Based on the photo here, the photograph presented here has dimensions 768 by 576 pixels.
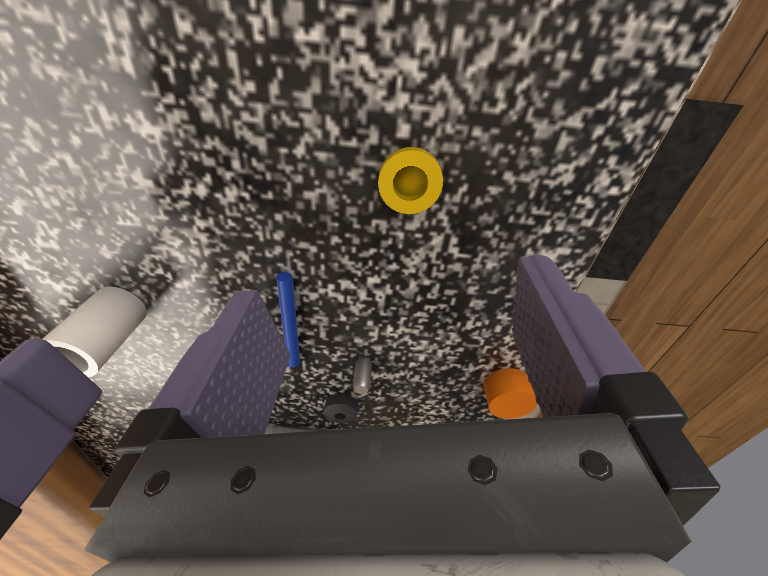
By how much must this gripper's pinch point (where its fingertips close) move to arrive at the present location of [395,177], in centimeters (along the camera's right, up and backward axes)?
(0.5, 8.0, -8.1)

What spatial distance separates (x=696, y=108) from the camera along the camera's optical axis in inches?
39.31

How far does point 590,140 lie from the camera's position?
19.5 cm

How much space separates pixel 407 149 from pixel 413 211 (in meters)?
0.038

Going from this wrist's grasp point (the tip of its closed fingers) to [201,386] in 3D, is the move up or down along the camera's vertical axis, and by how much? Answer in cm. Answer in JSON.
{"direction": "down", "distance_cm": 1.7}

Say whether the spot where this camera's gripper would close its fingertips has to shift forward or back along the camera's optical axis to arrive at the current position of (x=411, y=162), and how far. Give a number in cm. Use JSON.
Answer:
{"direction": "forward", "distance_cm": 6.8}

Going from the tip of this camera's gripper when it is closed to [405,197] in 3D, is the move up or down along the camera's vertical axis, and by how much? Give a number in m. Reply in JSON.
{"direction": "up", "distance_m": 0.068}

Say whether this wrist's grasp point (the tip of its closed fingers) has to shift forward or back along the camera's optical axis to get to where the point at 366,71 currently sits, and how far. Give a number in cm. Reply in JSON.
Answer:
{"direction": "forward", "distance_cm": 4.7}

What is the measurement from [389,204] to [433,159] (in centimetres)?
3.8

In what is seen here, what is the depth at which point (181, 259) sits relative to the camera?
0.255 metres

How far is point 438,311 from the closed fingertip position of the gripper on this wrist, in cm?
15.5

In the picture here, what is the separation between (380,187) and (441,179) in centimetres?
3.8

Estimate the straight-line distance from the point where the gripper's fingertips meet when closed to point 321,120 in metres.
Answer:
0.129

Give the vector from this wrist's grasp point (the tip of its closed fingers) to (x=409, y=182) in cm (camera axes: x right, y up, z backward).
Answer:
(1.4, 7.7, -8.3)

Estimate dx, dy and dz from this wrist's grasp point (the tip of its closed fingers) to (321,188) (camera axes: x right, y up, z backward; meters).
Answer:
(-0.043, 0.074, -0.087)

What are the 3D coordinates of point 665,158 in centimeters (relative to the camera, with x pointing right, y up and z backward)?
(91.7, 42.2, -108.7)

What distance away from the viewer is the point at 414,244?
0.791 feet

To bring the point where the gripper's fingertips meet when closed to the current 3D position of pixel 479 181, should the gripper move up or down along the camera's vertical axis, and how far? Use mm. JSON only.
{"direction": "up", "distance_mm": 77}

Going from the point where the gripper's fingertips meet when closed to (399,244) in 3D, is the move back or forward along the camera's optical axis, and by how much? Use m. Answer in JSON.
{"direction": "forward", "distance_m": 0.110}

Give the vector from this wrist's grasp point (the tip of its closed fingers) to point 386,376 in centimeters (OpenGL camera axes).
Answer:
(0.0, -7.9, -20.2)
